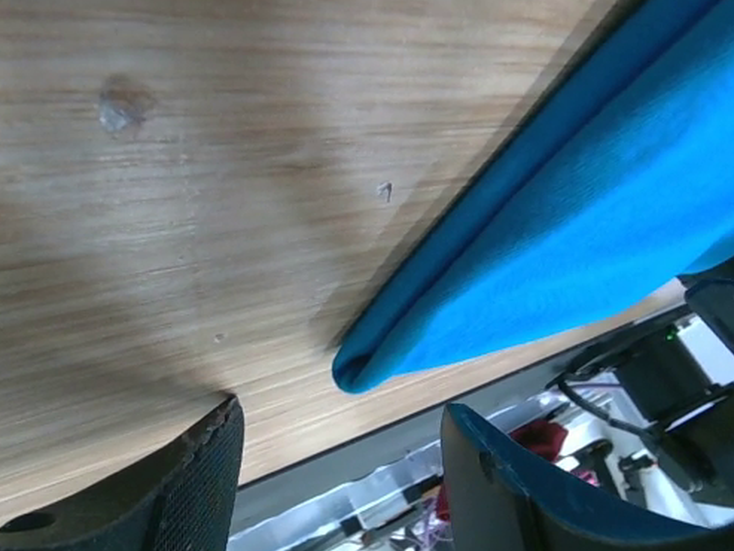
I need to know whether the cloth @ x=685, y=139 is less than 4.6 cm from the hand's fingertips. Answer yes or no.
No.

